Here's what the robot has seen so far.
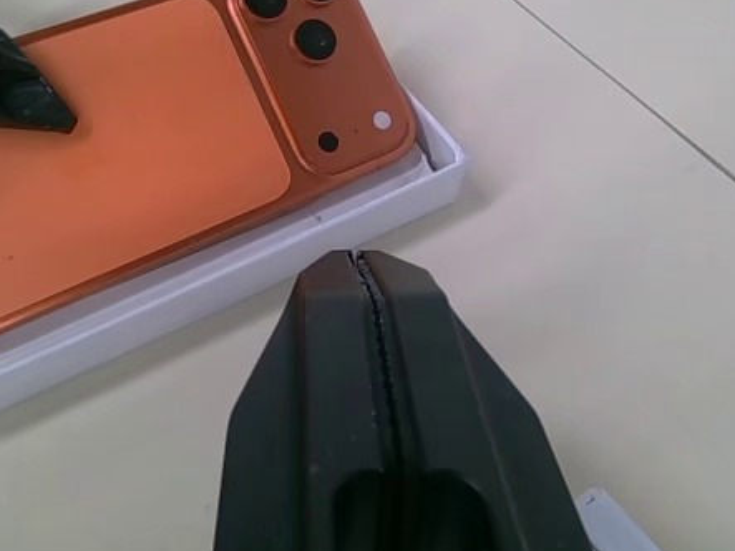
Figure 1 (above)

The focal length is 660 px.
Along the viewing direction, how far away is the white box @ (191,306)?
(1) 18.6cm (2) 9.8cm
(1)

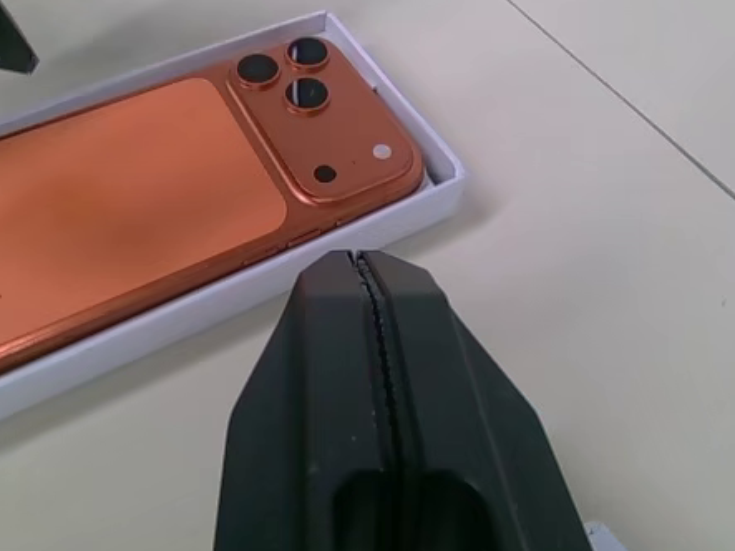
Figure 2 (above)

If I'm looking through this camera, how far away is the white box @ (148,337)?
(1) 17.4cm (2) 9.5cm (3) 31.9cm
(1)

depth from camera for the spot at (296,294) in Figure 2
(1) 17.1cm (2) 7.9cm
(2)

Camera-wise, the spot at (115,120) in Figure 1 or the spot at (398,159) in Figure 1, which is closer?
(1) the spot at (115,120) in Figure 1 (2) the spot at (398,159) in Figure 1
(1)

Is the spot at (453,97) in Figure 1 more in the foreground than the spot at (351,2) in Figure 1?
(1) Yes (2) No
(2)

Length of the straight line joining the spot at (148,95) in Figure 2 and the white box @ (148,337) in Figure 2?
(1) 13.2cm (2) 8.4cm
(2)

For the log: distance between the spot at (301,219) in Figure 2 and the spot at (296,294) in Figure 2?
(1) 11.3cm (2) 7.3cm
(1)

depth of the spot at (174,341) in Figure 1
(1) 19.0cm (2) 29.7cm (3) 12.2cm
(1)

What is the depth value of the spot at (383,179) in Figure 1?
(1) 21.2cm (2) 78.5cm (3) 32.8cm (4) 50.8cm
(1)

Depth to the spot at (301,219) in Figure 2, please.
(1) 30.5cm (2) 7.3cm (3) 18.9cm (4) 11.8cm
(3)

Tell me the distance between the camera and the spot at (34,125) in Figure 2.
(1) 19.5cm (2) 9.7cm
(1)

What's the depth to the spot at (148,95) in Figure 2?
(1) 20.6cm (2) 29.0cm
(1)

